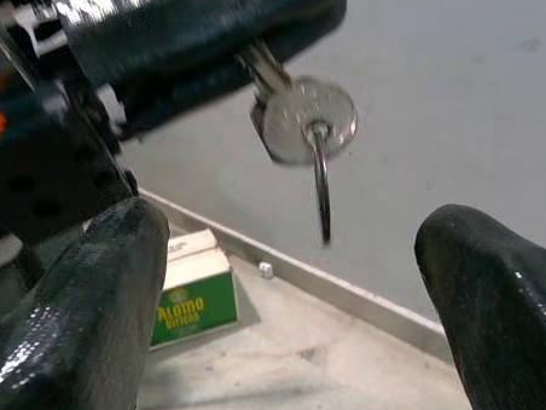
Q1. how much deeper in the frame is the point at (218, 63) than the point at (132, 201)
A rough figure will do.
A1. 2 centimeters behind.

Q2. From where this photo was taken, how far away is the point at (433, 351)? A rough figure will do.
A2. It's about 102 centimeters away.

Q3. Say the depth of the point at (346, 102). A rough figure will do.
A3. About 11 centimeters from the camera.

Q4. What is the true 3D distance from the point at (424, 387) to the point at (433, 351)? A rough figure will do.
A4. That's roughly 8 centimeters.

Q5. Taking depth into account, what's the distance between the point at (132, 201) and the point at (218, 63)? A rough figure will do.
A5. They're about 4 centimeters apart.

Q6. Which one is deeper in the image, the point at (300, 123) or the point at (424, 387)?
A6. Probably the point at (424, 387).

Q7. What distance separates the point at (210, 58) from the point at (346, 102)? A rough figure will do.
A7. My estimate is 4 centimeters.

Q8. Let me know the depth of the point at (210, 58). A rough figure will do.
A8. Its depth is about 12 centimeters.

